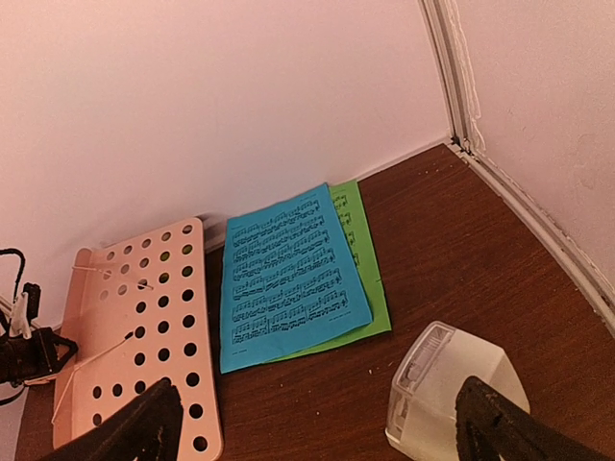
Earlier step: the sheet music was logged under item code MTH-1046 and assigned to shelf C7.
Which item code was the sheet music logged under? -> It was logged under item code MTH-1046.
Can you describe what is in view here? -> Sheets printed with music notation lie on a dark brown wood-look surface, next to a pink panel full of round holes. A whitish, many-sided object sits near the lower right, and pale walls rise behind. Dark, blurry gripper fingers show along the bottom edge.
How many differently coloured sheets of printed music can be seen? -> Two colours of sheet can be seen, one blue and one green.
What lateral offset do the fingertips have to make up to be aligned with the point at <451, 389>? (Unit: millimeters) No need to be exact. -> 53 to the right
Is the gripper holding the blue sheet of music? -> No, the blue sheet is lying on the surface away from the gripper.
